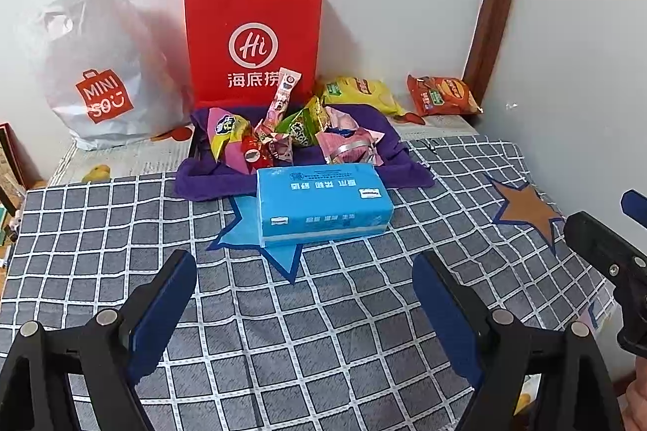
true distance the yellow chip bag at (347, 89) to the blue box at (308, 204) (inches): 14.0
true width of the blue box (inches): 3.6
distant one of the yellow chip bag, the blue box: yellow chip bag
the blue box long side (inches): 6.1
